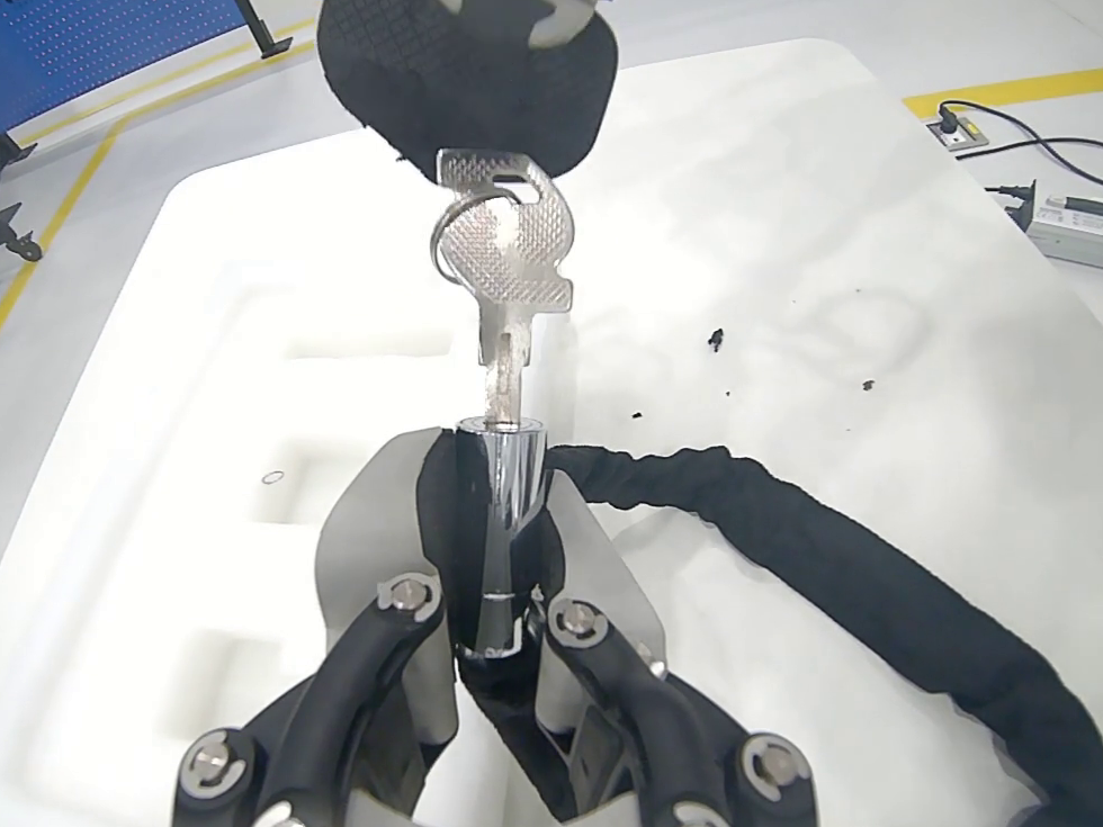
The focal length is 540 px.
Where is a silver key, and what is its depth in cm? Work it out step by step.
Location: (502, 246)
Edge pixels: (499, 424), (504, 153)
Span in the image = sqrt((504 - 499)^2 + (424 - 153)^2) = 271 px
Real span ≈ 4.8 cm
Distance = focal length * real span / span in the image = 540 * 4.8 / 271 = 9.6 cm
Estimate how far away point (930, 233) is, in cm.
29.1
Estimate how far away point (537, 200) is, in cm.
9.4
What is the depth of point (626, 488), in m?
0.24
